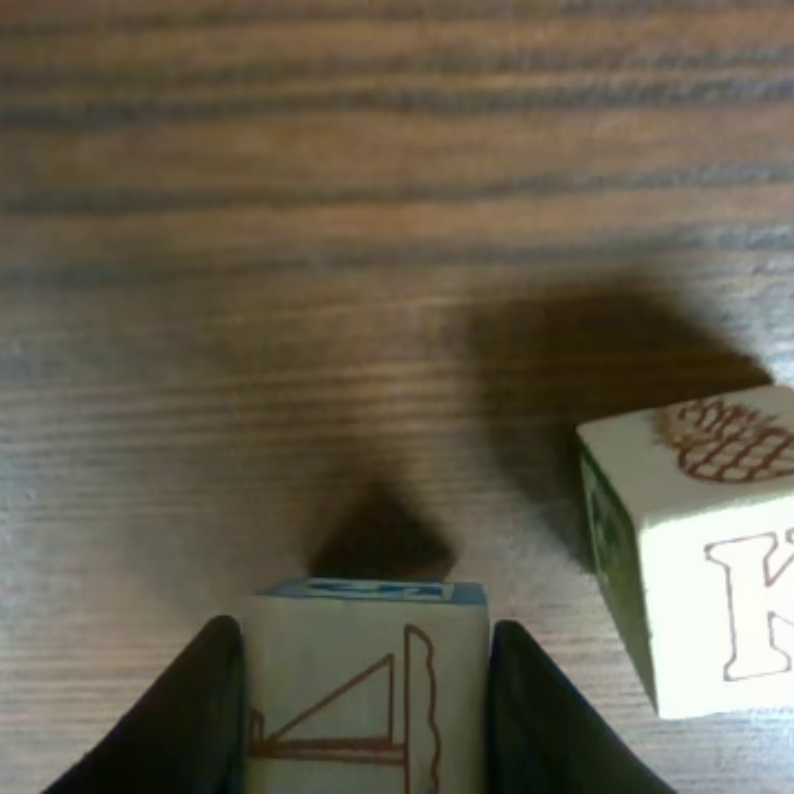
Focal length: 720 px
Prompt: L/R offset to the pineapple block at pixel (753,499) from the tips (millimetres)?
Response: Right: 41 mm.

